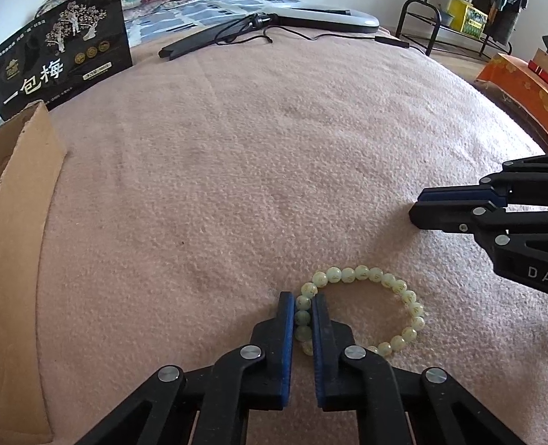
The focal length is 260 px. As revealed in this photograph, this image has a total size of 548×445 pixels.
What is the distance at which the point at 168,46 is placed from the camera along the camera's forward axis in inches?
11.71

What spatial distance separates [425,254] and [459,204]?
3.6 centimetres

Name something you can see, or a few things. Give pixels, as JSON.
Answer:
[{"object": "pale green bead bracelet", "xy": [385, 301]}, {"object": "open cardboard box", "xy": [8, 237]}]

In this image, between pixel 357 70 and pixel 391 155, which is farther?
pixel 357 70

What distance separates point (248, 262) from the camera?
0.133 m

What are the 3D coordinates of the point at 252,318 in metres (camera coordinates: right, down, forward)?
(-0.011, 0.044, 0.117)

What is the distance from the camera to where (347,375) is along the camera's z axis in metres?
0.068

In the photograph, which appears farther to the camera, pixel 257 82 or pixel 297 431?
pixel 257 82

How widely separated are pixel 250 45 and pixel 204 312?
1.175 ft

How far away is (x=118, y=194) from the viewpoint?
0.522 feet

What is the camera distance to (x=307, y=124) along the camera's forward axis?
7.78 inches

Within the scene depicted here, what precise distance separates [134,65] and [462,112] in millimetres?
452

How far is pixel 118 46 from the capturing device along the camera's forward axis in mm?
267

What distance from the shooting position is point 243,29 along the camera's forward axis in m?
0.347

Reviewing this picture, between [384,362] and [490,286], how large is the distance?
4.54 inches

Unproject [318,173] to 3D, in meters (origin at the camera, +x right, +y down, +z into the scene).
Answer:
(0.029, -0.032, 0.168)

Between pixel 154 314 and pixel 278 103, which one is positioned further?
pixel 278 103

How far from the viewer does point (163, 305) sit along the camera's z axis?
119 millimetres
